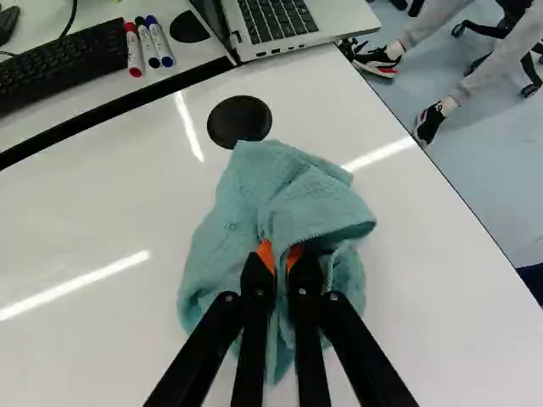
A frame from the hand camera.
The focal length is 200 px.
Q1. How far from the camera would you say point [233, 186] is?
a: 36 cm
b: 21 cm
A1. b

Q2. Depth estimate for point [427, 359], please.
a: 19 cm
b: 34 cm
A2. a

Q3. Tell me the distance between the camera and point [49, 149].
a: 28 cm
b: 250 cm
c: 58 cm
d: 120 cm
A3. a

Q4. Which of point [368, 364] or point [436, 360] is the shorter distance from the camera?
a: point [368, 364]
b: point [436, 360]
A4. a

Q5. At what distance from the camera does point [366, 140] appear?
a: 26 cm
b: 17 cm
c: 41 cm
d: 11 cm
A5. a

